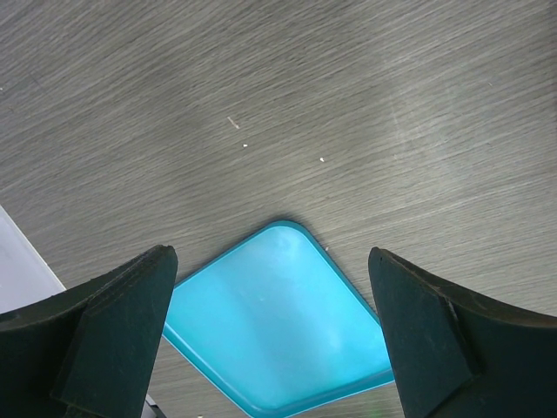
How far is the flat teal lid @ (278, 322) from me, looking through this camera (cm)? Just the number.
31.0

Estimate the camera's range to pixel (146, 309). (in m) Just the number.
0.115

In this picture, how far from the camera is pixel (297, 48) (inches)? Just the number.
8.3

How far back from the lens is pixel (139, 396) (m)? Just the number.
0.111

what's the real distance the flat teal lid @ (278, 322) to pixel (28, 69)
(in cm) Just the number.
28.2

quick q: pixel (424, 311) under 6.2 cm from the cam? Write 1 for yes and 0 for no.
0

